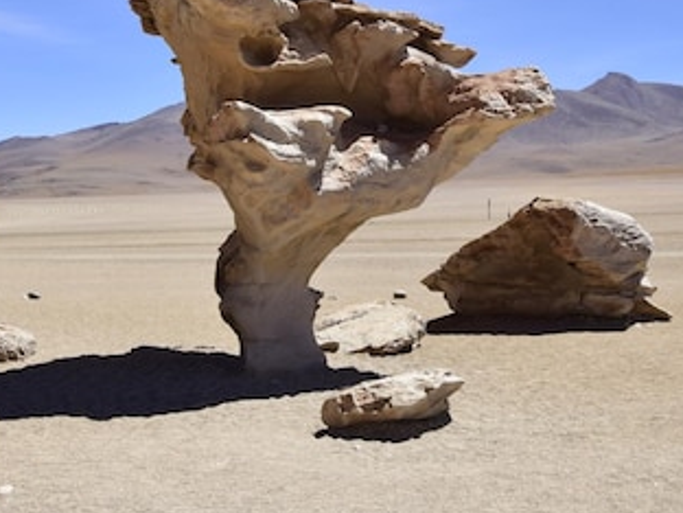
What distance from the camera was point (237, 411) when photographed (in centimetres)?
929

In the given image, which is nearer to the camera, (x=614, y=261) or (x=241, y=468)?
(x=241, y=468)

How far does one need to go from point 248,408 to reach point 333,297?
9.07 metres

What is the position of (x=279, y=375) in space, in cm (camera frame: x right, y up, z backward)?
(-60, -115, -1051)

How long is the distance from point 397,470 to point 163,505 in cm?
160

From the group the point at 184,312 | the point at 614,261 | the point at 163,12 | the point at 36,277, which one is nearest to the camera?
the point at 163,12

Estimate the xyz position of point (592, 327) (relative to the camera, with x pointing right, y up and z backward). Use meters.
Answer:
(3.18, -0.90, -13.47)

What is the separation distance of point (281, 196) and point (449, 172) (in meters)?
2.40

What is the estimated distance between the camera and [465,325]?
14033 millimetres

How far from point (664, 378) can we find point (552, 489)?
3.94m

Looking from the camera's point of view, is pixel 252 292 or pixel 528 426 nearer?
pixel 528 426

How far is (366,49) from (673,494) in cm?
582

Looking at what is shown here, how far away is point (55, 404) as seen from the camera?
9770mm

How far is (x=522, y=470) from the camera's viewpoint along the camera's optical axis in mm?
7167

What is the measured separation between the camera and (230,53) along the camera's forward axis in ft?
32.5

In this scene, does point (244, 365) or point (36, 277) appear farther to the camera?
point (36, 277)

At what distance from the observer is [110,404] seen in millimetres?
9794

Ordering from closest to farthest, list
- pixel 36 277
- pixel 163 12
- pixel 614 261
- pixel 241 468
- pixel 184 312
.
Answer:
1. pixel 241 468
2. pixel 163 12
3. pixel 614 261
4. pixel 184 312
5. pixel 36 277

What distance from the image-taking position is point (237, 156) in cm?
958

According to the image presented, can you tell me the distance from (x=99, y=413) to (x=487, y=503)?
13.8 feet

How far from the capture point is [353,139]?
10.9 meters

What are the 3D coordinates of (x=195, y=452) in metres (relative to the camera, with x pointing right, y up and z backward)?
(-1.04, -1.41, -7.89)

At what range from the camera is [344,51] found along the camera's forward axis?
35.1ft
